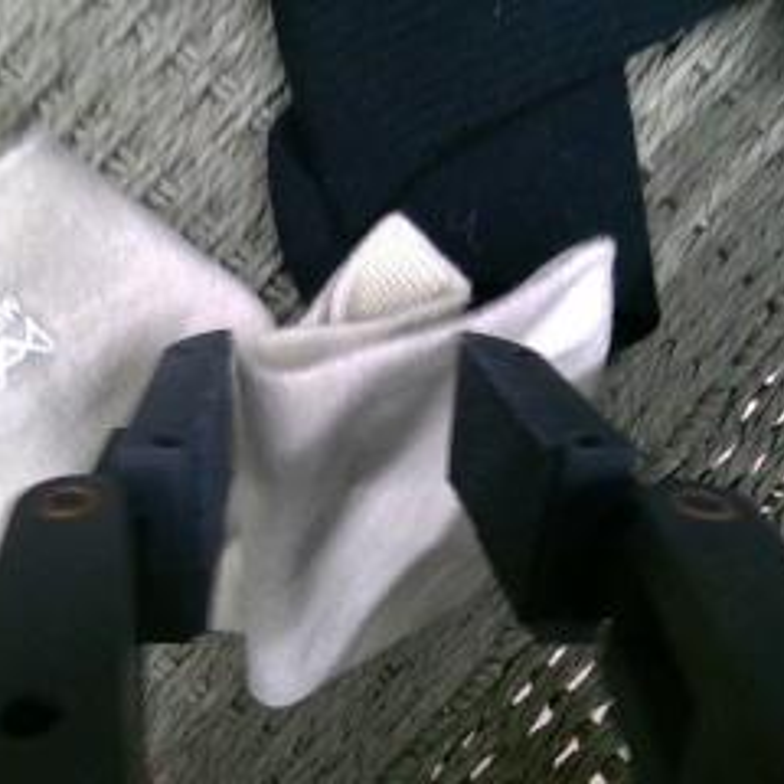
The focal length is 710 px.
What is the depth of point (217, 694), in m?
0.165
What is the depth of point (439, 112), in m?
0.138
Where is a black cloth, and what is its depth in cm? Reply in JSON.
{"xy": [458, 122], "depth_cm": 13.8}
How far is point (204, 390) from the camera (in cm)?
8.7
